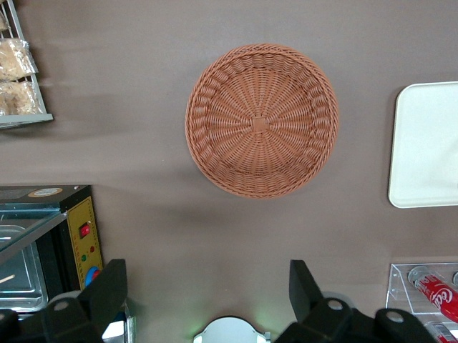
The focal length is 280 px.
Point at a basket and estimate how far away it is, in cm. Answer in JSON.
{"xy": [262, 113], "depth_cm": 56.7}
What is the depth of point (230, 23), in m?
0.536
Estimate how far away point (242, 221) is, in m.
0.642
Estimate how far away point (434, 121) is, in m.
0.574
